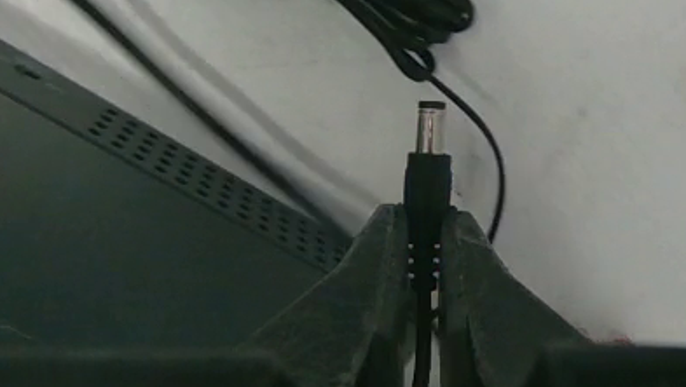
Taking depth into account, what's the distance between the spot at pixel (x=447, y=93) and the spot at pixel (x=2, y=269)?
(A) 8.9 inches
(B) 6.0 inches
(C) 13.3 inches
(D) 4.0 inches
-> D
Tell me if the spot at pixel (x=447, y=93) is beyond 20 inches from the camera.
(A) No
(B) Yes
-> A
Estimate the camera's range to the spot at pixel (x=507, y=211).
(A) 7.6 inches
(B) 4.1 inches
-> A
